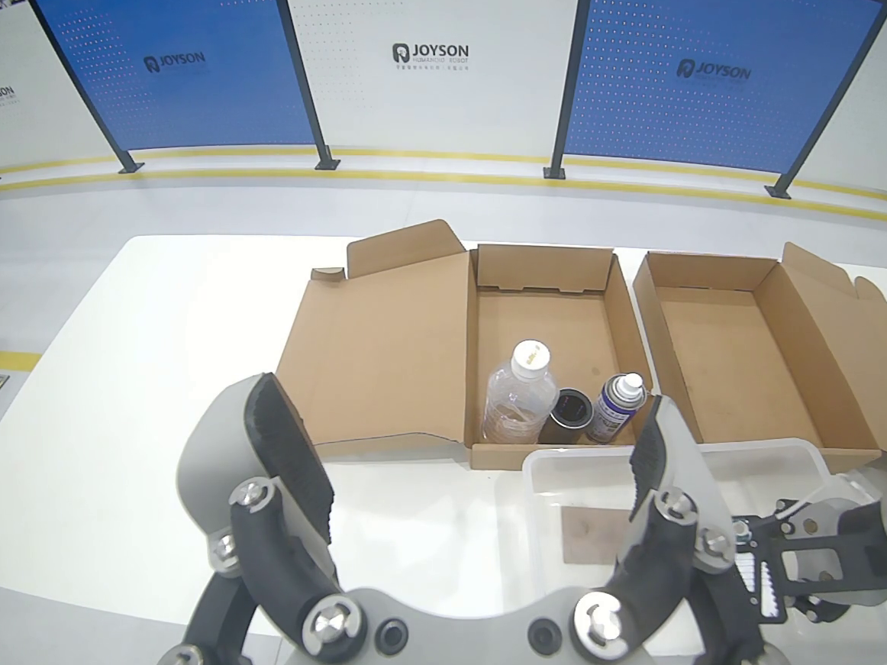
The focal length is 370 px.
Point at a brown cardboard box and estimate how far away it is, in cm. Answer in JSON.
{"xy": [392, 353], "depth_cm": 47.4}
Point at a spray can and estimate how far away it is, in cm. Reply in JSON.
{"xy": [623, 395], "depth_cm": 37.0}
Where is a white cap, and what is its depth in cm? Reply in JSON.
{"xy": [531, 358], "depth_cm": 29.7}
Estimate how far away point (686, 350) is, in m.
0.525
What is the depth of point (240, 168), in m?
2.339
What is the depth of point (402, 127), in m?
2.181
